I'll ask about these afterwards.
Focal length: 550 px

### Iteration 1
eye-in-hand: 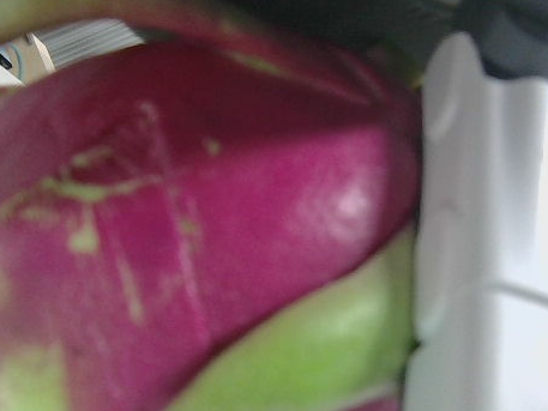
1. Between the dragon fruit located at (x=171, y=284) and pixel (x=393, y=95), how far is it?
4.0 centimetres
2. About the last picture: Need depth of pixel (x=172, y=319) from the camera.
6.6 centimetres

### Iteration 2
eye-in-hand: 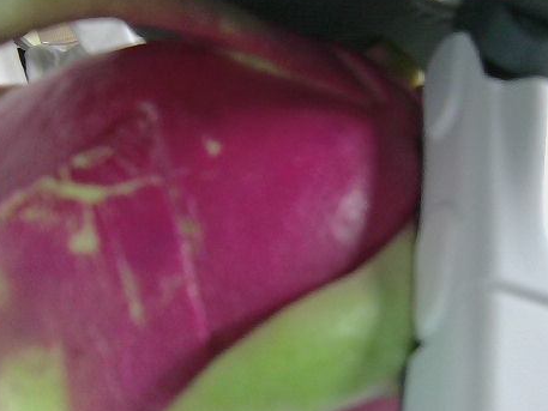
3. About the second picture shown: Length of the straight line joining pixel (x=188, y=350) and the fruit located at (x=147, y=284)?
1.0 centimetres
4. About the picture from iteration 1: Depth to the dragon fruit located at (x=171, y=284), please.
6.6 centimetres
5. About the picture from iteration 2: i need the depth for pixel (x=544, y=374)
6.1 centimetres
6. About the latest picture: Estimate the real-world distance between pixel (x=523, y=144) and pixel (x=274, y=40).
3.6 centimetres
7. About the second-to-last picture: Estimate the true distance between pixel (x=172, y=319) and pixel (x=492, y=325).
3.7 centimetres
